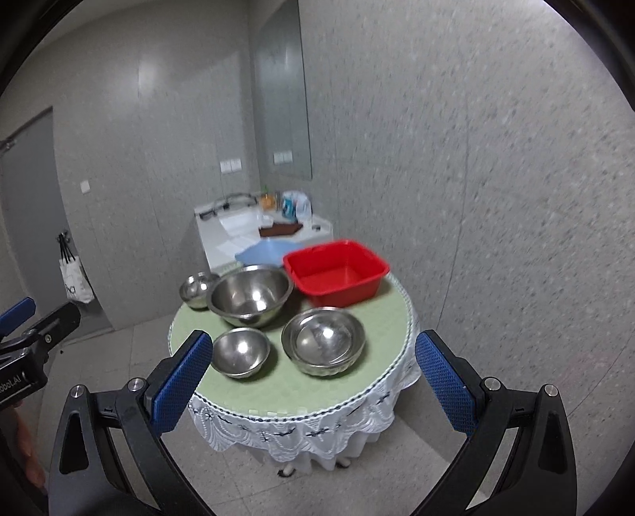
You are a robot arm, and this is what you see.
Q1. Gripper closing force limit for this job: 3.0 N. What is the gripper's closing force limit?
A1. 3.0 N

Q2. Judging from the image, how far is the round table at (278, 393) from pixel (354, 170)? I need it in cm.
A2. The distance is about 82.3cm.

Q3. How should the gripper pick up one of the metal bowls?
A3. Pinch the rim gently and keep it level.

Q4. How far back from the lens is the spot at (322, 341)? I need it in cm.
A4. The depth is 42.7cm.

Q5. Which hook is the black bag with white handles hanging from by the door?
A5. The bag hanging by the door is white with black handles, not black with white handles.

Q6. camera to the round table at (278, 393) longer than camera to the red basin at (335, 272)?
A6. No

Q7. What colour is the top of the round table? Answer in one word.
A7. Green

